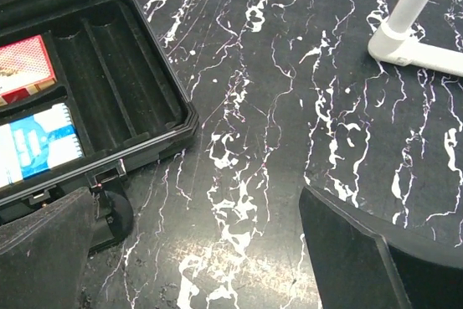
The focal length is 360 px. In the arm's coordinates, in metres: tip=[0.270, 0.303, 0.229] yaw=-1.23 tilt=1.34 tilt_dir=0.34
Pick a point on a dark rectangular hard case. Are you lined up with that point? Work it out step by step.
Dark rectangular hard case: pixel (119, 89)
Spot straight below the gripper: (201, 268)
Gap right in the image ~ -0.090 m
Gap up in the image ~ 0.192 m
Image right, in the arm's axes = (cos(yaw), sin(yaw)) = (cos(-1.23), sin(-1.23)) = (0.334, -0.942)
Image up, in the arm's axes = (-sin(yaw), cos(yaw)) = (0.942, 0.334)
Move = gap right * image right + gap up * image up = -0.090 * (0.334, -0.942) + 0.192 * (0.942, 0.334) = (0.151, 0.149) m
Goal = tip + move = (0.270, 0.303) + (0.151, 0.149) = (0.421, 0.452) m
Length of the move = sqrt(0.151**2 + 0.149**2) = 0.212 m
Lined up (within 0.02 m)? 0.212 >= 0.02, so no
